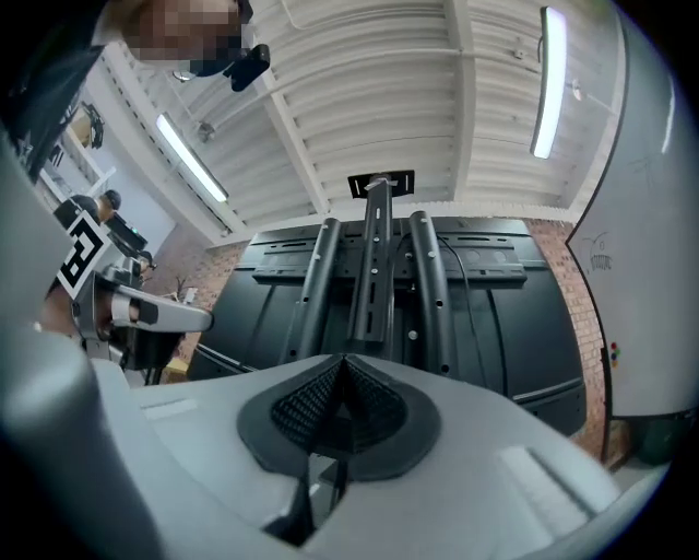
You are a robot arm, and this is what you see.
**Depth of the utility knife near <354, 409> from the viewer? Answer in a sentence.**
I don't see the utility knife anywhere in the frame.

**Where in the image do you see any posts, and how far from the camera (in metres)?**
<372, 263>, 0.34 m

